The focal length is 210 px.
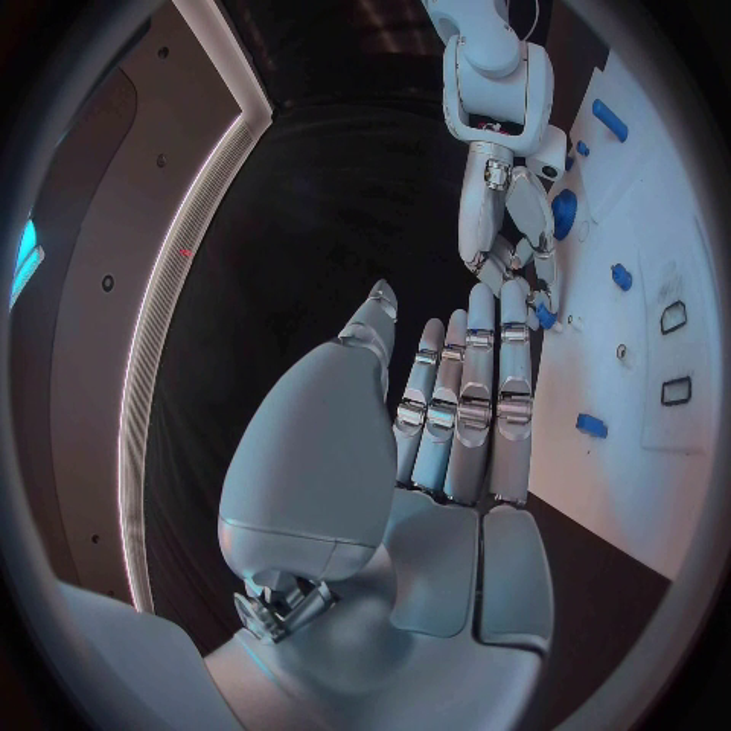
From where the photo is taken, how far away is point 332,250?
0.660 m

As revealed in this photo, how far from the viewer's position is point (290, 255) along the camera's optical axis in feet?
2.305

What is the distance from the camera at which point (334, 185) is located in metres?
0.691

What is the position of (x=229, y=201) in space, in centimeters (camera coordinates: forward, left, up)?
(85.4, 77.3, 72.8)

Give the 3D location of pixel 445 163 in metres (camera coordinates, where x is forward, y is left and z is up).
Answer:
(0.628, -0.296, 0.630)

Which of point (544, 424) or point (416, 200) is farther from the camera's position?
point (416, 200)

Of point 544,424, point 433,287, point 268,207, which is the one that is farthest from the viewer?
point 268,207

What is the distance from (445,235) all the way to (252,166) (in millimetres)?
1093

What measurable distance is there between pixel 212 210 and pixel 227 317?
638 millimetres

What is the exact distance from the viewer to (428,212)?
612mm

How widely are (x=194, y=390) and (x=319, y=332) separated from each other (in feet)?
2.335

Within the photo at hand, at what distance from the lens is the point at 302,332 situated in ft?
2.168

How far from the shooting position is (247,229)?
2.569ft

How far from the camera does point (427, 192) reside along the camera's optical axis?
2.050ft

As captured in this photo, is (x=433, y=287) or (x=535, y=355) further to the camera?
(x=433, y=287)

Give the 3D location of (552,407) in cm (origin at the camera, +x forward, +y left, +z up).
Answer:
(18.8, -21.8, -3.9)

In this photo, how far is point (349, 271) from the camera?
0.639 metres

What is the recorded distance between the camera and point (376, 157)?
26.11 inches

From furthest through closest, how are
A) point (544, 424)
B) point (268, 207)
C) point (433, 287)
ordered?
point (268, 207) > point (433, 287) > point (544, 424)

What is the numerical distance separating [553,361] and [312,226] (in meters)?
0.778

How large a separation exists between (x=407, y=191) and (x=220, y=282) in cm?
86.5

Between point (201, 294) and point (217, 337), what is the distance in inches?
10.44

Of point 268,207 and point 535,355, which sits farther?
point 268,207
